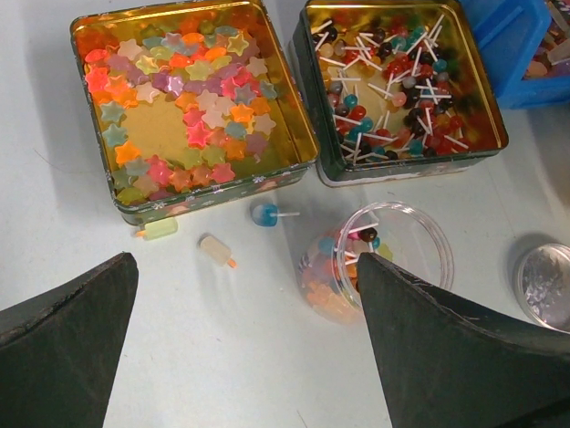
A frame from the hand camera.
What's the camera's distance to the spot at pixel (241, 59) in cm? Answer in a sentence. The depth is 37.8cm.
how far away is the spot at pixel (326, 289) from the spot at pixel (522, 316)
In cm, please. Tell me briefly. Just about 21.1cm.
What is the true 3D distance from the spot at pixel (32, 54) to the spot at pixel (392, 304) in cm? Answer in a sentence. That's roughly 38.7cm.
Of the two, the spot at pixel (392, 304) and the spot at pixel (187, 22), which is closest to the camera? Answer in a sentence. The nearer one is the spot at pixel (392, 304).
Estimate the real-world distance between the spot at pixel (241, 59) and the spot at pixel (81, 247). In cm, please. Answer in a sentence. My estimate is 22.8cm.
